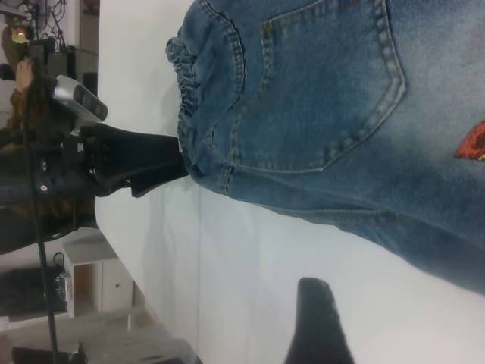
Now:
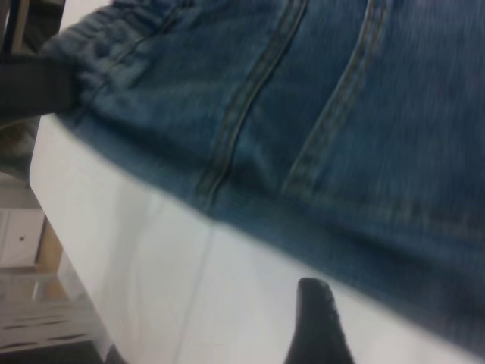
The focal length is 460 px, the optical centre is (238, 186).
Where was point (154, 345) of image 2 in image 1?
[187, 317]
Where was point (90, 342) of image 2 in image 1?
[178, 358]
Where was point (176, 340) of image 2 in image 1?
[198, 308]
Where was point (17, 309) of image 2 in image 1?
[114, 338]
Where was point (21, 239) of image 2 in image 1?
[117, 286]
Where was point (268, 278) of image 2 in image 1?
[237, 243]
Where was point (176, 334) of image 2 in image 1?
[198, 303]
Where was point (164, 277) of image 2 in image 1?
[185, 265]
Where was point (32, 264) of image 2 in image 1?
[131, 307]
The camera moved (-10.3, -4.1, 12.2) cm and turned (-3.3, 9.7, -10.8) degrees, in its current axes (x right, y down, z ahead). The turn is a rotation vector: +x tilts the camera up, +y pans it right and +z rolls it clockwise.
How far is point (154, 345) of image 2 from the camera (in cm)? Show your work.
In image 1: (187, 317)
Lens distortion: small
With the camera's turn undone = (187, 317) rotated by (3.3, -9.7, 10.8) degrees = (85, 274)
Shift in y = 274 - 345 = -71 px
Pixels from centre = 274 - 186 = 88 px
Depth = (focal length · move down - pixels from centre · move ahead) / shift = (460 · (-4.1) - 88 · 12.2) / (-71) = (-1886 - 1073.6) / (-71) = -2959.6 / (-71) = 41.7 cm
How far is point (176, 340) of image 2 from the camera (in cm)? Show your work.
In image 1: (198, 308)
Lens distortion: small
With the camera's turn undone = (198, 308) rotated by (3.3, -9.7, 10.8) degrees = (99, 266)
Shift in x = 99 - 176 = -77 px
Pixels from centre = 99 - 238 = -139 px
Depth = (focal length · move right - pixels from centre · move ahead) / shift = (460 · (-10.3) - (-139) · 12.2) / (-77) = (-4738 - (-1695.8)) / (-77) = -3042.2 / (-77) = 39.5 cm
